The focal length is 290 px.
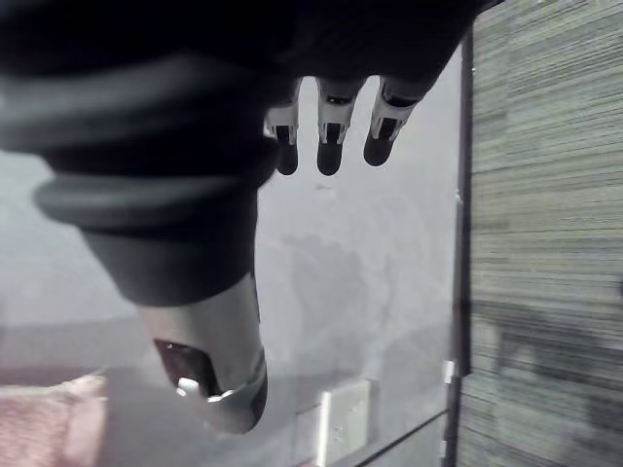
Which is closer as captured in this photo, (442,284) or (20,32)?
(20,32)

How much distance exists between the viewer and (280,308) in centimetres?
29.4

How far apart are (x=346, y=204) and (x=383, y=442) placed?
322 mm

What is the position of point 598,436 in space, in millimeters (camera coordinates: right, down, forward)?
(473, 309, 454)

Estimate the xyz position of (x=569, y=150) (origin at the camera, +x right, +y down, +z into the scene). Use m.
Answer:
(0.500, -0.177, 0.547)

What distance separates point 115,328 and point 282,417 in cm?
17.8

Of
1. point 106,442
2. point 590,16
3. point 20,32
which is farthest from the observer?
point 590,16

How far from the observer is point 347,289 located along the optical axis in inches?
14.45

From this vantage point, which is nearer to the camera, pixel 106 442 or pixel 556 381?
pixel 106 442

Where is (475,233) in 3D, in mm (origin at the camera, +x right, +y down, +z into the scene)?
(370, -24, 633)

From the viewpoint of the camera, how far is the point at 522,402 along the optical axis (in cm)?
53.0

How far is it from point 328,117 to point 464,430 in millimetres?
687

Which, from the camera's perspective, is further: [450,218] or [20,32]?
[450,218]

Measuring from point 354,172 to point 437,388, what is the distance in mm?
404

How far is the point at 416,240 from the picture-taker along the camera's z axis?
50.0cm

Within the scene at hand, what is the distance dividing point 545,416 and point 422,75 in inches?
26.80

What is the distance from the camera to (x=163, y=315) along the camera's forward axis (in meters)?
0.061

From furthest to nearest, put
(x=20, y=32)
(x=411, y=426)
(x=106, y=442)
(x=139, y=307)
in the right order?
(x=411, y=426) > (x=106, y=442) > (x=139, y=307) > (x=20, y=32)

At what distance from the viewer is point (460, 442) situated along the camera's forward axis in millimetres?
575

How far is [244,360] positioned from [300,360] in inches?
9.62

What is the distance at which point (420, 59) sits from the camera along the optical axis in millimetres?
61

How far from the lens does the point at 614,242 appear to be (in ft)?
1.588

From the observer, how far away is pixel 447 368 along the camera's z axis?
21.41 inches
